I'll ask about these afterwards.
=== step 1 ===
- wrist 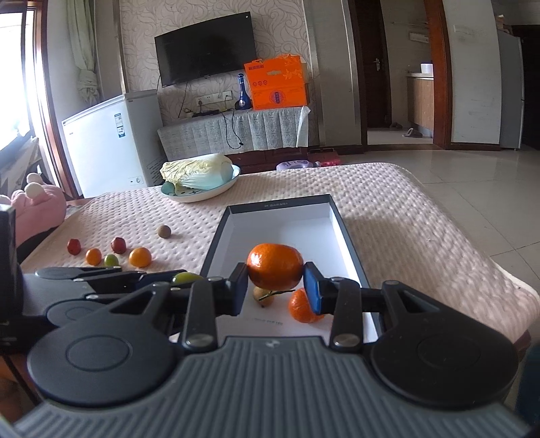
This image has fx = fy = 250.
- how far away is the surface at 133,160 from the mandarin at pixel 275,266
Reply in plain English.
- Somewhere around 2.005 metres.
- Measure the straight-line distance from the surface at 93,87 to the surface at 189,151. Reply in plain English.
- My estimate is 1.487 metres.
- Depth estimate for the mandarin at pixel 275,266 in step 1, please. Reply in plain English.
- It's roughly 0.131 metres from the lens.
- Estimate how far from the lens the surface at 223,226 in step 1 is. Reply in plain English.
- Its depth is about 0.370 metres.
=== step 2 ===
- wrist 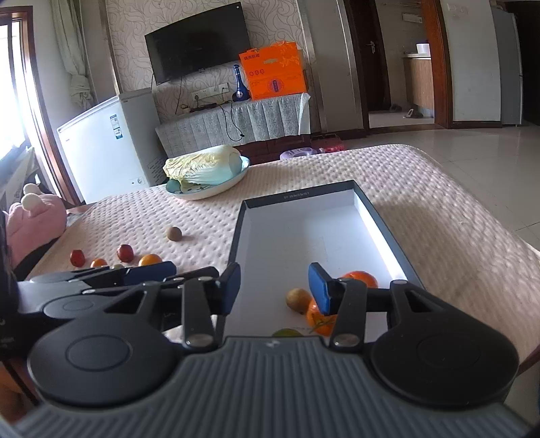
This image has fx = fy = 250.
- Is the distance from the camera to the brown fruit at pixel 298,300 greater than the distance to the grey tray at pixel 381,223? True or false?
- False.
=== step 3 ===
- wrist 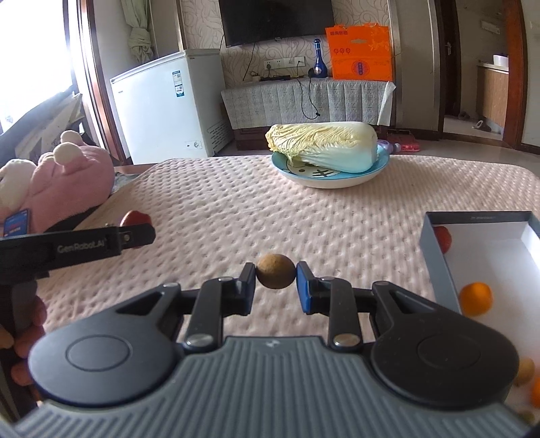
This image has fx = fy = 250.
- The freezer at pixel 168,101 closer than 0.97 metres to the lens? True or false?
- False.
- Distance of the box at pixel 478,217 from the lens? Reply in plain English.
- Approximately 0.213 metres.
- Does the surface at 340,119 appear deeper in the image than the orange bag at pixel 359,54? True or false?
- True.
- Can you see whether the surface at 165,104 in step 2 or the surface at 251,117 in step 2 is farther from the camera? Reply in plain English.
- The surface at 165,104 in step 2 is further.
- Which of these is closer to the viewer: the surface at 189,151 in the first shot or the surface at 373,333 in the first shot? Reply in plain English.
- The surface at 373,333 in the first shot is closer.
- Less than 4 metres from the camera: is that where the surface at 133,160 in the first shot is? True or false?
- True.
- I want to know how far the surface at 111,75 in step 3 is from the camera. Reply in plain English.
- About 1.707 metres.
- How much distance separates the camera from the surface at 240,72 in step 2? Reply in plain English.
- About 1.874 metres from the camera.
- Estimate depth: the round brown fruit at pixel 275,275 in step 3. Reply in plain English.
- I'd estimate 0.135 metres.
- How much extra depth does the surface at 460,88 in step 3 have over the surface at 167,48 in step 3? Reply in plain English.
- It's 0.368 metres farther away.
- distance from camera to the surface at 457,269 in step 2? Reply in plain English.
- Roughly 0.217 metres.
